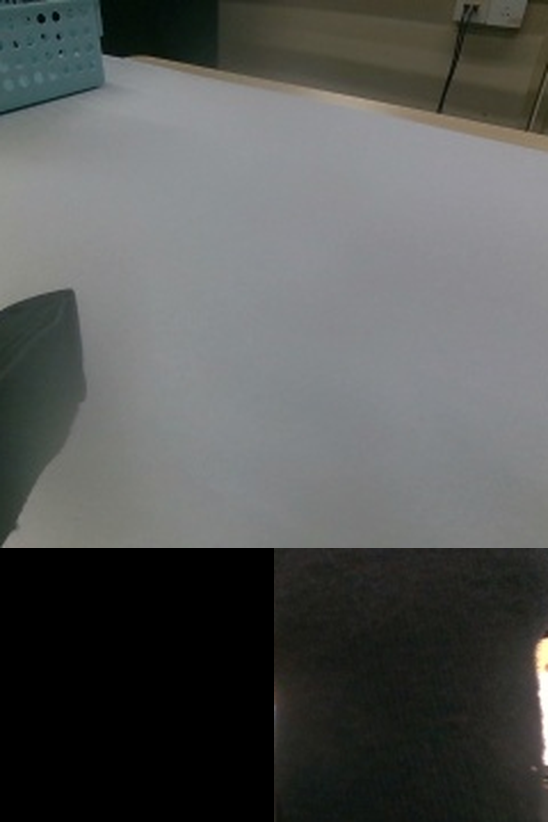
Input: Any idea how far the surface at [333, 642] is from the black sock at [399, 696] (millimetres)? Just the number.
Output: 12
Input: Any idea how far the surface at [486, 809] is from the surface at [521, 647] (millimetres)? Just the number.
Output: 23
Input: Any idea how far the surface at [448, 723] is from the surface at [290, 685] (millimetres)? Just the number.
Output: 24
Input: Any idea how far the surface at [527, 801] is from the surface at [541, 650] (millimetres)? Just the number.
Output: 620
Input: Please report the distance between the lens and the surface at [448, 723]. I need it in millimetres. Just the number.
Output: 60
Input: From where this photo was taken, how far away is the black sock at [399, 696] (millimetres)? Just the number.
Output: 59
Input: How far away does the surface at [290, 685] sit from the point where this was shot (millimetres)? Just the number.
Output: 63
